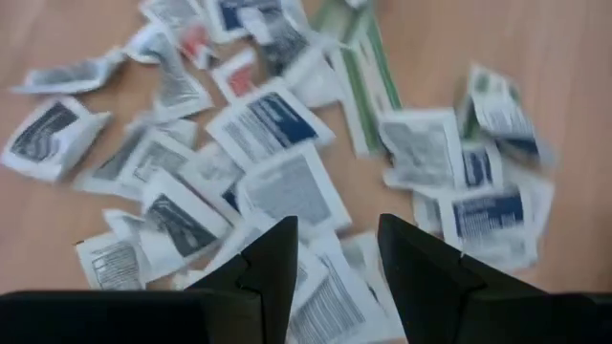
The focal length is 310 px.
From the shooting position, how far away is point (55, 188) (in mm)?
171

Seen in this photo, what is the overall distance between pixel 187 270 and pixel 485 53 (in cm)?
21.3

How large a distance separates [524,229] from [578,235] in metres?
0.034

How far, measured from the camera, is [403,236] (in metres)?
0.085

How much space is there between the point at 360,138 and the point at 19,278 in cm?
19.8

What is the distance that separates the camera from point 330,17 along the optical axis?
18.9 centimetres

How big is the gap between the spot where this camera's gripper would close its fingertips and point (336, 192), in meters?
0.053

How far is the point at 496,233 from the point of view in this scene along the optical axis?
0.531 feet

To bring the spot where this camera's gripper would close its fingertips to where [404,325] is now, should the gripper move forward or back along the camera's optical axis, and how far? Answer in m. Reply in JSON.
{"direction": "back", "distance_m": 0.024}

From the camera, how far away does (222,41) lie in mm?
187

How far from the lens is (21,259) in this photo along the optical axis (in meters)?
0.165

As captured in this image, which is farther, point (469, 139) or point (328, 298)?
point (469, 139)

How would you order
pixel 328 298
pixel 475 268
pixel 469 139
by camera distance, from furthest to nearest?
1. pixel 469 139
2. pixel 328 298
3. pixel 475 268

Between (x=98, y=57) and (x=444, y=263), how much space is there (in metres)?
0.216

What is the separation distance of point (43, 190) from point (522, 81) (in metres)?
0.284

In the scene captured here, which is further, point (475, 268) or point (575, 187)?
point (575, 187)

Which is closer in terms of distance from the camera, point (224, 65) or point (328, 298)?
point (328, 298)

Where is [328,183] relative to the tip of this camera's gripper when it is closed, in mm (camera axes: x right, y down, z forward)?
(0, -13, 54)

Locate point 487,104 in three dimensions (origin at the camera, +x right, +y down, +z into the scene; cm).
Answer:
(9.9, -3.9, 17.2)

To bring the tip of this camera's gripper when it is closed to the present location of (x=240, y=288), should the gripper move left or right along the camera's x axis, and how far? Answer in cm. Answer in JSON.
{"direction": "left", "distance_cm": 2.3}

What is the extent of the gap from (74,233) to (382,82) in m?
0.193

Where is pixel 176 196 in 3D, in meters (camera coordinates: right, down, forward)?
(-0.067, 0.011, 0.157)

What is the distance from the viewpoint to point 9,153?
17.1 cm

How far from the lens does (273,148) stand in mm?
167

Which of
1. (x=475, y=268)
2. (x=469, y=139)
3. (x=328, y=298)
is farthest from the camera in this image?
(x=469, y=139)

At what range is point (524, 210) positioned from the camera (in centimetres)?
16.3

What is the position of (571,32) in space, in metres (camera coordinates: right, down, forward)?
(0.163, -0.088, 0.191)
